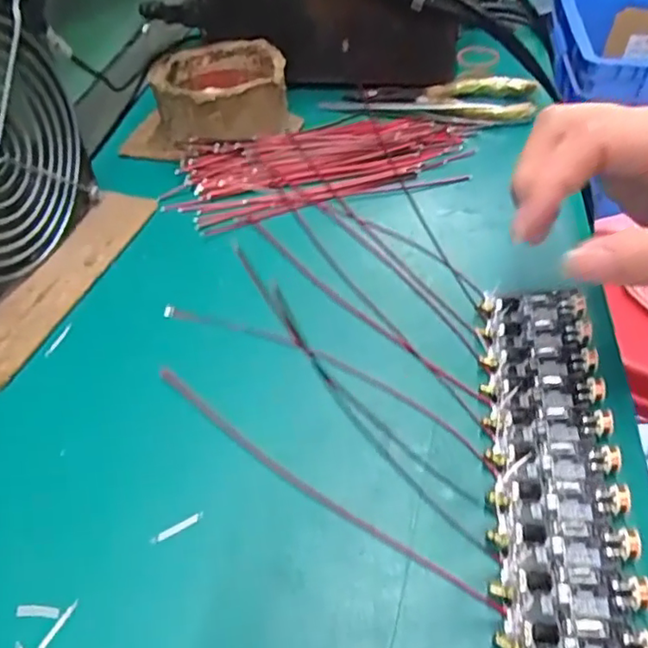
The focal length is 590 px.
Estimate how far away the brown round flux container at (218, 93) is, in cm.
38.4
